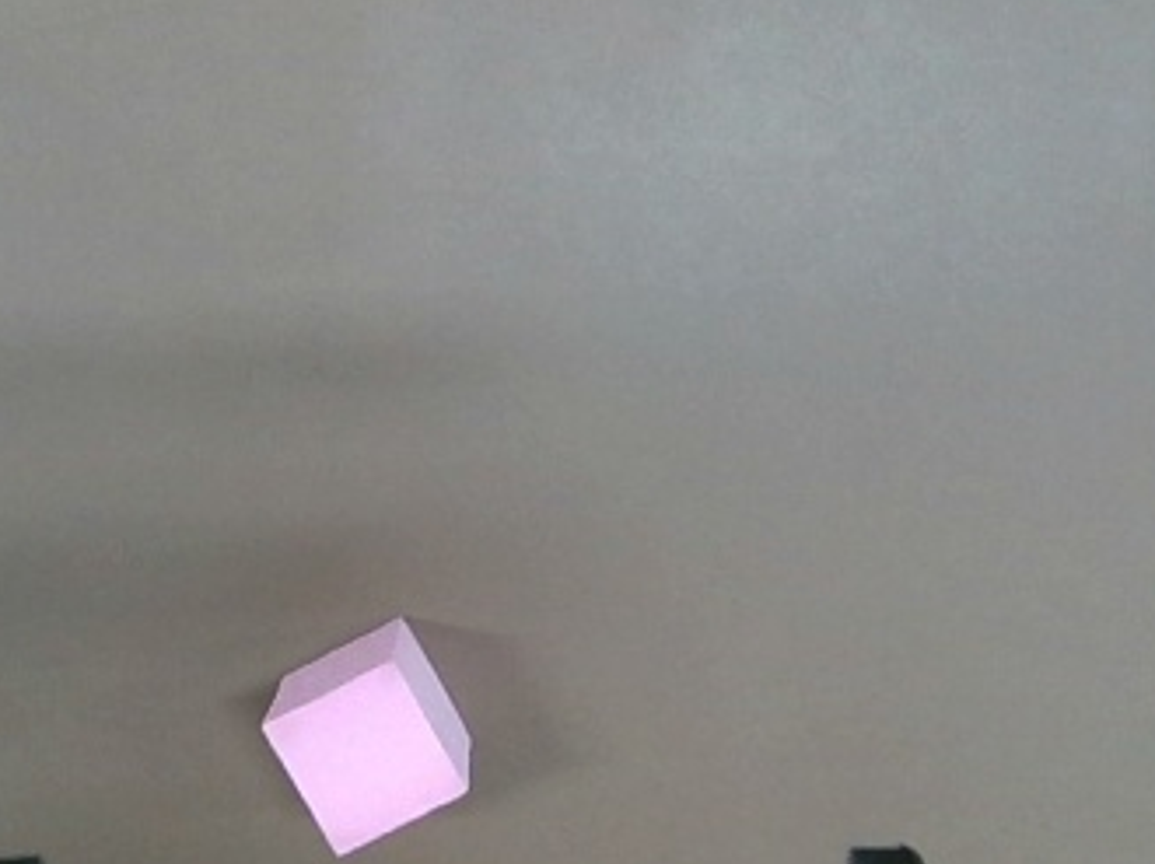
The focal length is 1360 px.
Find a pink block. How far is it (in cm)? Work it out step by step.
Position in the image: (369, 736)
Opposite edges: (326, 658), (412, 818)
Size in pixels = √((412 - 326)² + (818 - 658)²) = 182 px
Physical size ≈ 7.4 cm
Depth = focal length · physical size / size in pixels = 1360 · 7.4 / 182 = 55.3 cm
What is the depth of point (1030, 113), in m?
0.564
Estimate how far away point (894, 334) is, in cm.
57.4
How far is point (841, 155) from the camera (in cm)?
56.6
